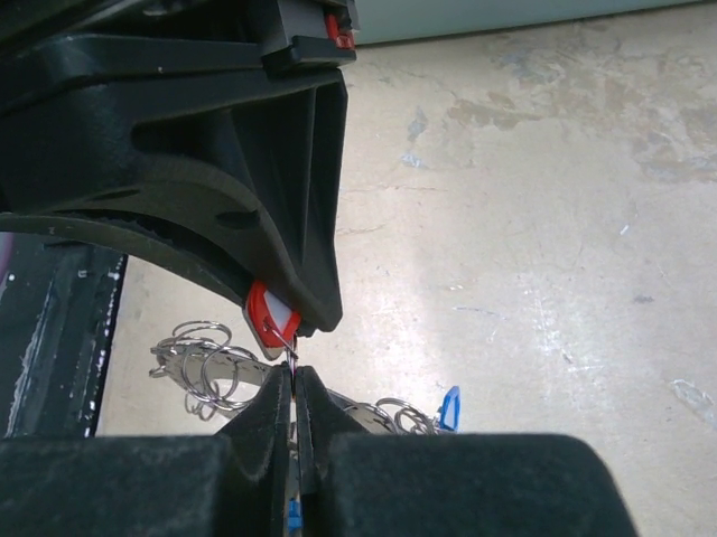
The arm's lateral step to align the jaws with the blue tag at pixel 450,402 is 9.4 cm right.
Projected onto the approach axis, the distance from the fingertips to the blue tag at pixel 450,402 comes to 6.4 cm.
